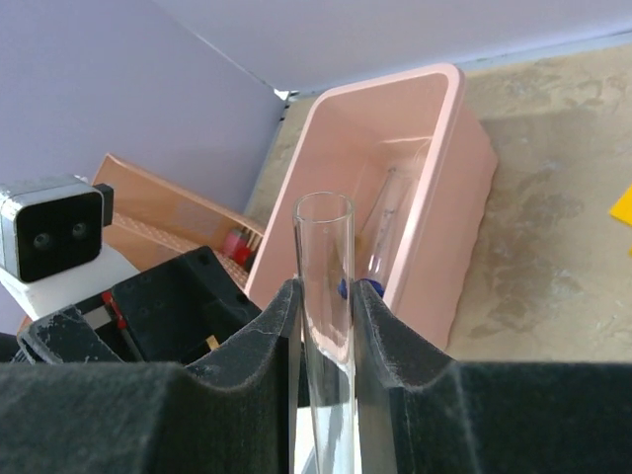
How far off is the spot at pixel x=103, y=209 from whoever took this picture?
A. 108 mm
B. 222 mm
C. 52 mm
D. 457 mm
B. 222 mm
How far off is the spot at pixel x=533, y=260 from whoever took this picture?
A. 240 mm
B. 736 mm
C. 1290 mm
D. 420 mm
D. 420 mm
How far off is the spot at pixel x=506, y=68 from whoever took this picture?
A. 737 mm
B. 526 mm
B. 526 mm
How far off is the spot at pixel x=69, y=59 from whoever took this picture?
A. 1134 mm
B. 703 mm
B. 703 mm
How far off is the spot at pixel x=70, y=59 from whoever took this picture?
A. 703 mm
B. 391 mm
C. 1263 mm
A. 703 mm
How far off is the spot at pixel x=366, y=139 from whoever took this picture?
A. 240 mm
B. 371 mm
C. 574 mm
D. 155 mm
C. 574 mm
